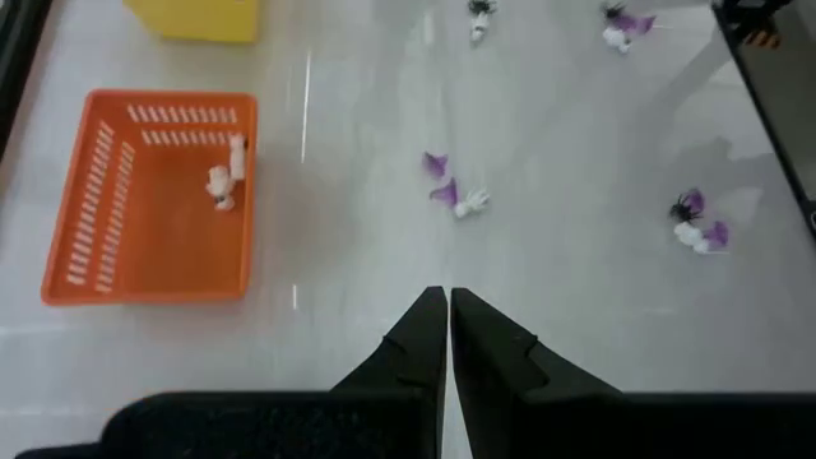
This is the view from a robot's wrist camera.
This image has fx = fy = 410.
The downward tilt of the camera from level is 67°.
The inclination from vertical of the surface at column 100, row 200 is 9°.
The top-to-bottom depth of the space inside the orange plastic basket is 55 mm.
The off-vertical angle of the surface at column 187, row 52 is 90°.
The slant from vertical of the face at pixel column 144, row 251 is 88°.
